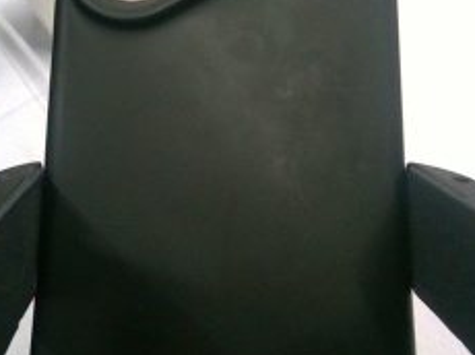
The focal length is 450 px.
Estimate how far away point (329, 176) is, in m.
0.082
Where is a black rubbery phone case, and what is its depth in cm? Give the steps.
Pixel: (224, 294)
Opposite edges: (46, 167), (403, 167)
Span in the image = 403 - 46 = 357 px
Actual span ~ 6.8 cm
Depth = focal length * actual span / span in the image = 450 * 6.8 / 357 = 8.6 cm
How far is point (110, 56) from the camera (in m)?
0.087
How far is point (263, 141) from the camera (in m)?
0.083
